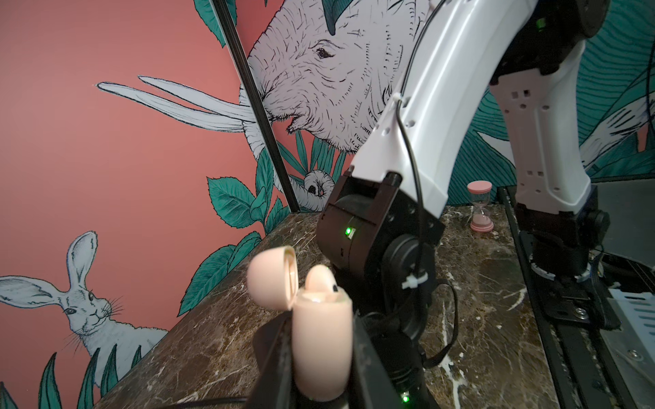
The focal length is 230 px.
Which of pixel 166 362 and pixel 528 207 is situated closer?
pixel 528 207

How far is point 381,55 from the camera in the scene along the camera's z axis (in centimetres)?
62.9

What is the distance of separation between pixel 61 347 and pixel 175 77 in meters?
0.640

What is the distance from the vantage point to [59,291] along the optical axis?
45.3 centimetres

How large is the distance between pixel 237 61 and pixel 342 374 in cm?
96.2

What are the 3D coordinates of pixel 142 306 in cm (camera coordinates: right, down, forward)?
(-43.2, 24.9, 55.8)

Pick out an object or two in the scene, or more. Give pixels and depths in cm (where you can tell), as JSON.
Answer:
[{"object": "seated earbud", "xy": [319, 279]}, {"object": "charging case", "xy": [321, 350], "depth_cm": 6.8}]

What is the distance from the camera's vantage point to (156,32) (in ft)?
2.066

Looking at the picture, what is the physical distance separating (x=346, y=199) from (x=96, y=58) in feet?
2.315

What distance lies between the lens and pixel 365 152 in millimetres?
179

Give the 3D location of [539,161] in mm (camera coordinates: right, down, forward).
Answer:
(265, -40, 277)

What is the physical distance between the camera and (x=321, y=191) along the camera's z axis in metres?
0.940

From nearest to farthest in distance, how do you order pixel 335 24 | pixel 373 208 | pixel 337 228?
pixel 373 208 < pixel 337 228 < pixel 335 24

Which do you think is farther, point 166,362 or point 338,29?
point 338,29

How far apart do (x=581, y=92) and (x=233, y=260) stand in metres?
0.988

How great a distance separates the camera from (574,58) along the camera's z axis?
204mm

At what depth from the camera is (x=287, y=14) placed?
69.7cm

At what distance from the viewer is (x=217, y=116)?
2.511 feet
